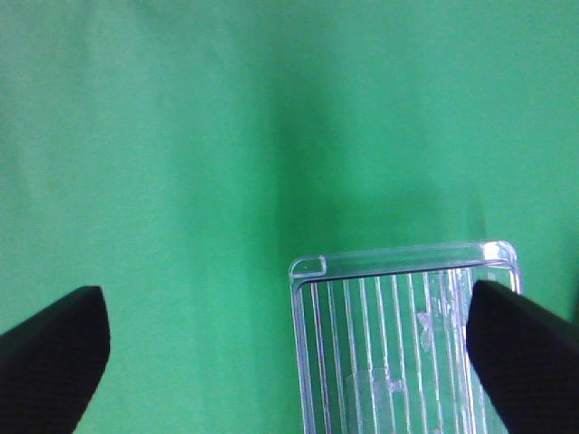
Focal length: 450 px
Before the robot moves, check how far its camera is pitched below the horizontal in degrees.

86

